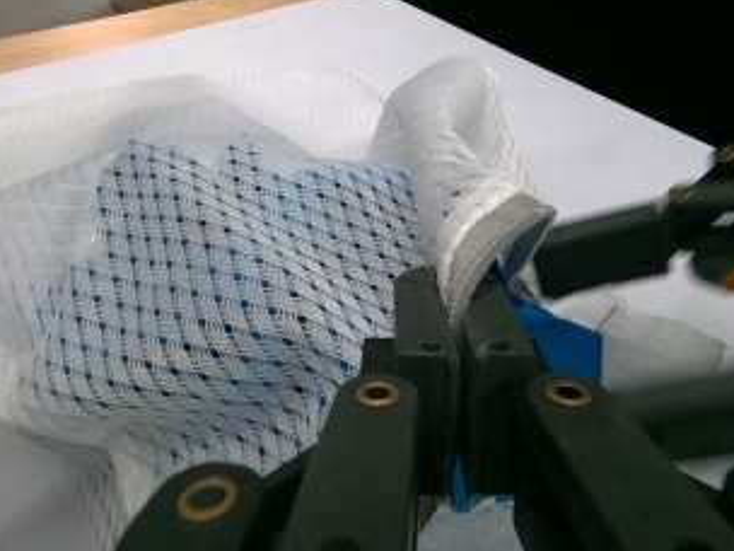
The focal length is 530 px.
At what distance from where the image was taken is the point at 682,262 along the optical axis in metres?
0.26

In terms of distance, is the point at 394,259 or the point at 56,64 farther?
the point at 56,64

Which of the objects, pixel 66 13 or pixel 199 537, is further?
pixel 66 13

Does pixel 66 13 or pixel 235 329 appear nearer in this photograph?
pixel 235 329

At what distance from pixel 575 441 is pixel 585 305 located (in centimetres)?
18.5

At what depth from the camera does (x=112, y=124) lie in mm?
301

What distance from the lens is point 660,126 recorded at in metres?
0.36

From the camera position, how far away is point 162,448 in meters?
0.14

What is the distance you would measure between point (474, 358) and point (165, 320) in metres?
0.08

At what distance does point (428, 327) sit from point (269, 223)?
68 mm

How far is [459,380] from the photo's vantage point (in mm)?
85

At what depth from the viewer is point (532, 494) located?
0.226 ft

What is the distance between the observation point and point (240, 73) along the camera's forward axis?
0.36 m

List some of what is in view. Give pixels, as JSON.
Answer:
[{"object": "mesh bag", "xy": [177, 291]}]

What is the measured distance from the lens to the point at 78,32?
416mm

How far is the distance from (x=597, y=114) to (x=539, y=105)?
0.04 metres

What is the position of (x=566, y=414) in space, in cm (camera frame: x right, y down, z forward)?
(2.5, 1.8, 6.5)

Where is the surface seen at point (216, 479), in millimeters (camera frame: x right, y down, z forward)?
(-17, 23, 59)
